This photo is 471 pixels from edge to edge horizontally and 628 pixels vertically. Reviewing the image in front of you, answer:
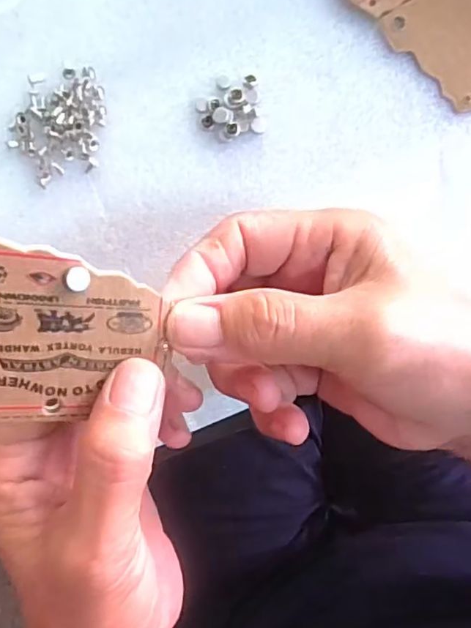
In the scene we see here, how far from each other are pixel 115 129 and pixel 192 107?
0.036 metres

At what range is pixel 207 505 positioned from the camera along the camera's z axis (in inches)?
14.64

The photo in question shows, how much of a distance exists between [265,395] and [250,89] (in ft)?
0.483

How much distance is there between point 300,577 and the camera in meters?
0.341

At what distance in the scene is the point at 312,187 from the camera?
257mm

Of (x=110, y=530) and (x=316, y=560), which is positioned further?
(x=316, y=560)

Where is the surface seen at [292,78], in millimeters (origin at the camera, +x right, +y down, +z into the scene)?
(25, -102, 260)

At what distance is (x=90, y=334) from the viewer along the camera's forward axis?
0.165 meters

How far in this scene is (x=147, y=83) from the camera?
0.864ft

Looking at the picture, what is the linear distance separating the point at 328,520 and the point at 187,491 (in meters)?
0.118

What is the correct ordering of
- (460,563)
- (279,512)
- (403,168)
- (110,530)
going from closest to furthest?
(110,530) → (403,168) → (460,563) → (279,512)

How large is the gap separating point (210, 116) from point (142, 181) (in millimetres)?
41

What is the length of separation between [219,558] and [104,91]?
29.4 centimetres

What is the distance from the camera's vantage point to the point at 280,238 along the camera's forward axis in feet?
0.630

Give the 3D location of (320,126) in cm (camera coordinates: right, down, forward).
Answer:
(3.8, -8.2, 25.9)

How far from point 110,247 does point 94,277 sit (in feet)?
0.323

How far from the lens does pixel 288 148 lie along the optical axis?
0.258m

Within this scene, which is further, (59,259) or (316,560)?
(316,560)

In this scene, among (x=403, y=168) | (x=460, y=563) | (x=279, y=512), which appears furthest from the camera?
(x=279, y=512)

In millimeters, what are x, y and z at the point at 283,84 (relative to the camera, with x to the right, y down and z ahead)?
(21, -100, 260)

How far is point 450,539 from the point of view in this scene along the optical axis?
34.2 cm

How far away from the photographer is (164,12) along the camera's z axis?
26.7cm
